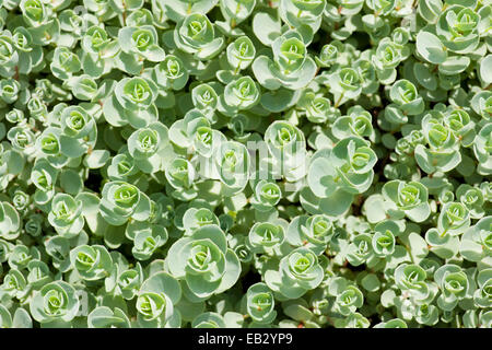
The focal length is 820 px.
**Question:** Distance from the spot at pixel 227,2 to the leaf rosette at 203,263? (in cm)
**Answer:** 16.1 cm.

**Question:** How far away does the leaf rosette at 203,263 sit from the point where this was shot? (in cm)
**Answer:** 46.3 cm.

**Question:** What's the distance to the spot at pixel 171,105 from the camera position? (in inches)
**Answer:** 20.4 in.

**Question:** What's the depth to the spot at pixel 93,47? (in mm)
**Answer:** 507 mm.

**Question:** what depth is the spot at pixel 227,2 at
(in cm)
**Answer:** 50.4 cm.

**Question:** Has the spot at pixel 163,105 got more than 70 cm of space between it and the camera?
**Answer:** No.

